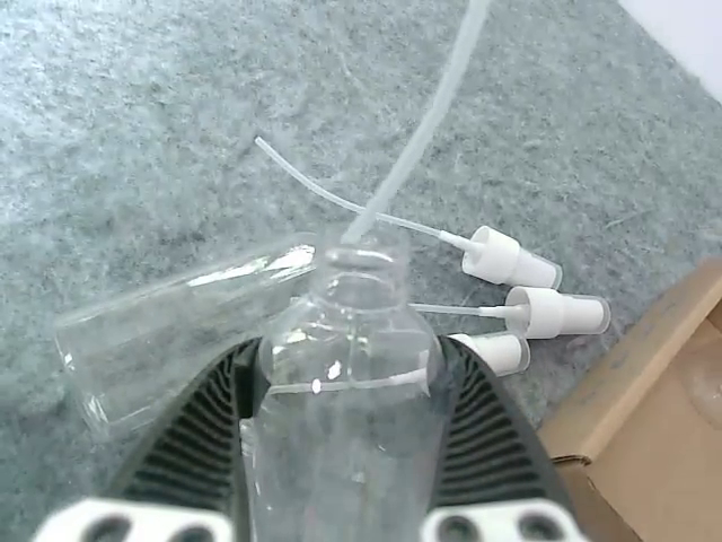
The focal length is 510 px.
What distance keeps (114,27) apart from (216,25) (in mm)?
47

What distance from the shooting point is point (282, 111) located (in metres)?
0.244

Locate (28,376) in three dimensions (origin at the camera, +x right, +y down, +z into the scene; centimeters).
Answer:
(-11.1, 3.4, 16.4)

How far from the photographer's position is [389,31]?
295mm

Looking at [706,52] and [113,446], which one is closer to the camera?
[113,446]

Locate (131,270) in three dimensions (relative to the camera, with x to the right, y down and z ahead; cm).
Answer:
(-8.9, 0.0, 18.9)

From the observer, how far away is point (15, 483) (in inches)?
5.90

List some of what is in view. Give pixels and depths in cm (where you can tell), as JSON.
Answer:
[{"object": "bottle", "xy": [351, 306]}, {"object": "dip tube", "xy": [429, 113], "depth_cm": 27.1}]

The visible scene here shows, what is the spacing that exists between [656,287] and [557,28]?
19.3 centimetres

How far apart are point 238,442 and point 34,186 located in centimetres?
16.0

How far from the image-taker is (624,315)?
0.242 meters

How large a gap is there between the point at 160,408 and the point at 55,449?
3.2 cm

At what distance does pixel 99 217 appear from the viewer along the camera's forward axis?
0.642ft

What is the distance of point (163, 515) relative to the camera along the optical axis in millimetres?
73

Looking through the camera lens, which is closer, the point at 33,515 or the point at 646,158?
the point at 33,515

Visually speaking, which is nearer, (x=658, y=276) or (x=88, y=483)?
(x=88, y=483)

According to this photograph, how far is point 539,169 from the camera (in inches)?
10.79

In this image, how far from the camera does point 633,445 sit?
0.697 feet
